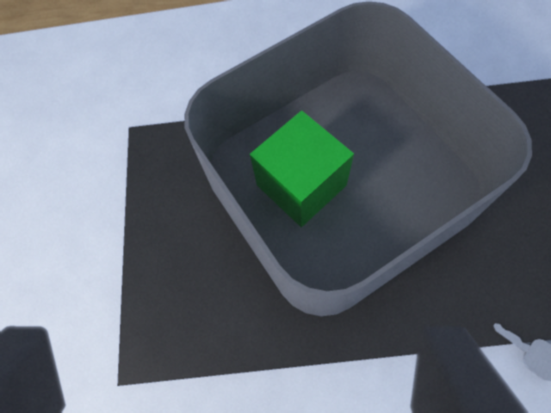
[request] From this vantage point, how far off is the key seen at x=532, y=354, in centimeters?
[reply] Depth: 29.8 cm.
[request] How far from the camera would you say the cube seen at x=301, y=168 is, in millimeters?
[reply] 304 mm, roughly.
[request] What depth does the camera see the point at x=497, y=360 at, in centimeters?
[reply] 30.2 cm, roughly.
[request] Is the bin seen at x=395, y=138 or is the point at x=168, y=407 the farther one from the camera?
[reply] The bin seen at x=395, y=138, by depth.
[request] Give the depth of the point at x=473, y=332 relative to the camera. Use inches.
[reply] 12.1 in.
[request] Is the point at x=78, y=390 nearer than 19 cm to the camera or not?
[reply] no
